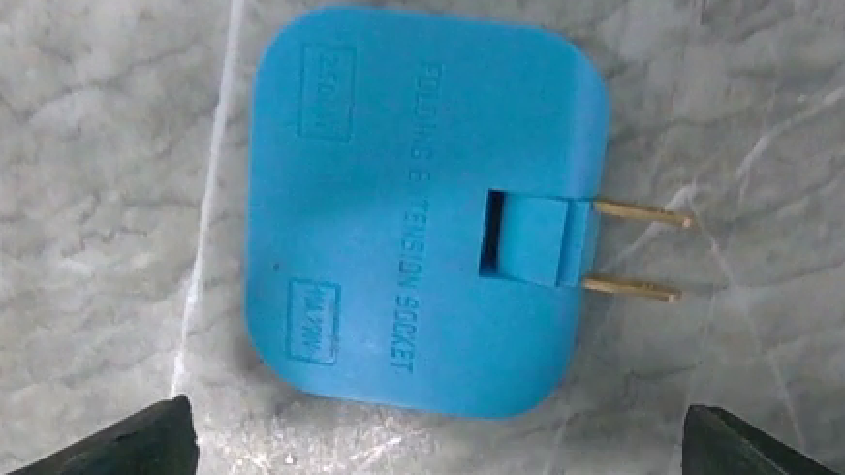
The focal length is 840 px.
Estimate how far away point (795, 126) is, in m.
0.14
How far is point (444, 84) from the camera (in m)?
0.13
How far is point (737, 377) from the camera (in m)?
0.15
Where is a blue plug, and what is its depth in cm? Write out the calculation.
Location: (425, 204)
Endpoints: (441, 411), (487, 22)
Span in pixels = √((487 − 441)² + (411 − 22)²) = 392 px
Real span ≈ 6.2 cm
Distance = focal length × real span ÷ span in pixels = 840 × 6.2 ÷ 392 = 13.3 cm
